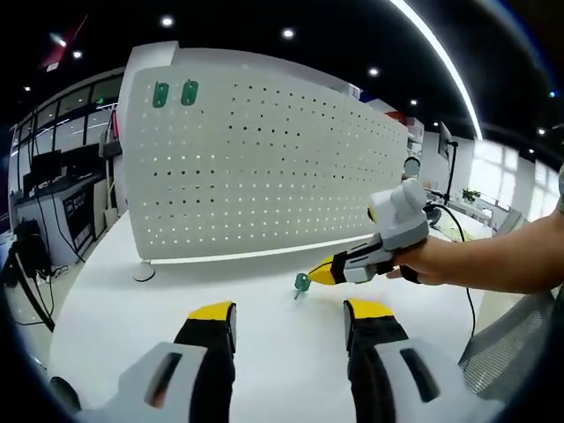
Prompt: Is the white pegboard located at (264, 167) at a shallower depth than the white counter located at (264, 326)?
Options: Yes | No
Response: No

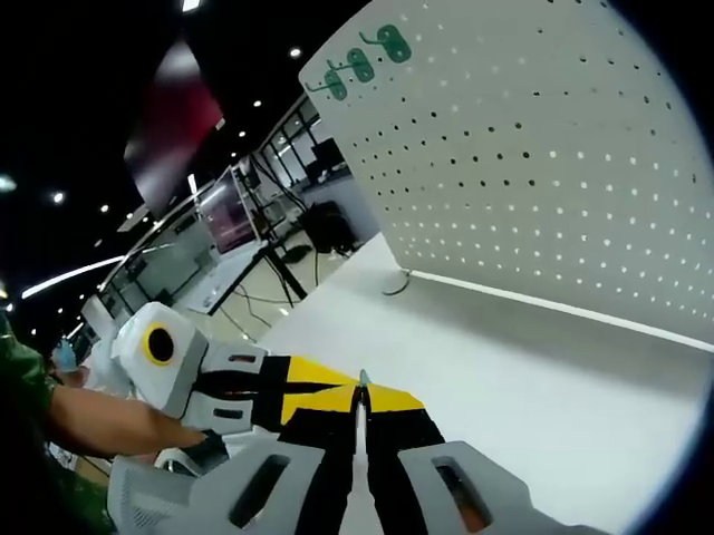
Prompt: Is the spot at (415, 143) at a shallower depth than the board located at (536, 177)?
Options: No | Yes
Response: No

